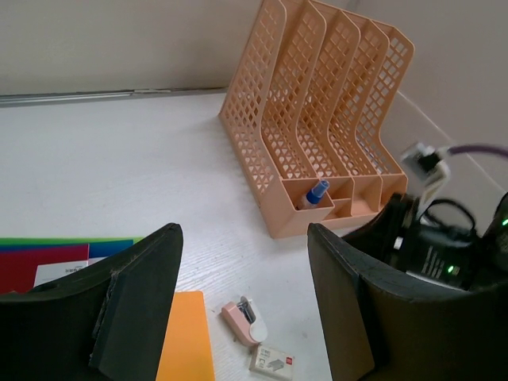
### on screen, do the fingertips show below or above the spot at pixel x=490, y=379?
Above.

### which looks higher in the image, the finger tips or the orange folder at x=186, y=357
The finger tips.

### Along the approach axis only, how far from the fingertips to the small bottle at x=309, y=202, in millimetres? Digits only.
222

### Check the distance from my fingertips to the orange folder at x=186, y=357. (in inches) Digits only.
10.5

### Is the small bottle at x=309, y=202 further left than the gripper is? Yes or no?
No.

